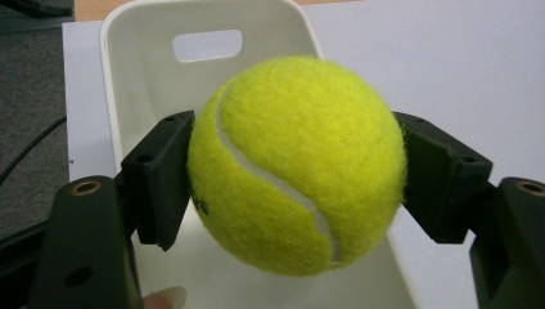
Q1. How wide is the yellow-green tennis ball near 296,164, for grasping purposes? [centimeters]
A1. ~5.2 centimeters

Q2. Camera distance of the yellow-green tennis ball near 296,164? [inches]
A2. ~2.1 inches

